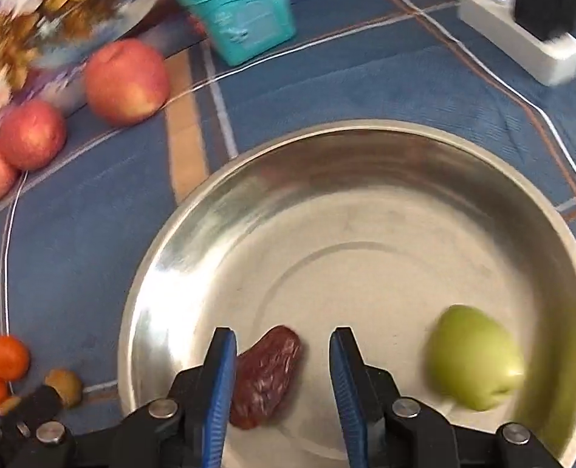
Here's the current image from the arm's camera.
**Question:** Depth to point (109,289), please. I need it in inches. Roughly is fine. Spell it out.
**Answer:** nine inches

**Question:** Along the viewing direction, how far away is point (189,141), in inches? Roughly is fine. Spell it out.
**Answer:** eleven inches

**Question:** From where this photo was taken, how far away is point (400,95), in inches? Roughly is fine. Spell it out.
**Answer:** nine inches

